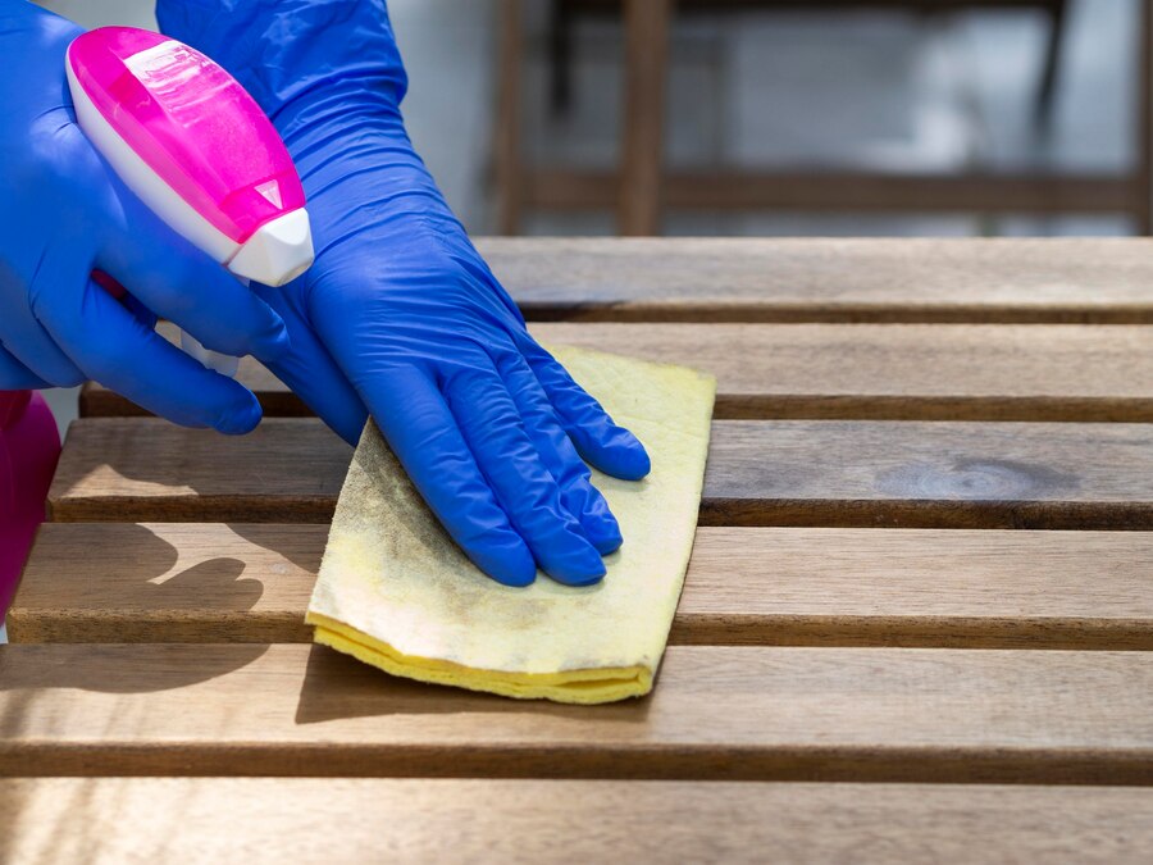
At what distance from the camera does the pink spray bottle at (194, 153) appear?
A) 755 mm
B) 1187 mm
A) 755 mm
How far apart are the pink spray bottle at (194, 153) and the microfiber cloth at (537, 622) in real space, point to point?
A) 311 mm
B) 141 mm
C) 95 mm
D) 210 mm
D) 210 mm
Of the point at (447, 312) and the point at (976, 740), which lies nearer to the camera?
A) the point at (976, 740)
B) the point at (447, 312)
A) the point at (976, 740)
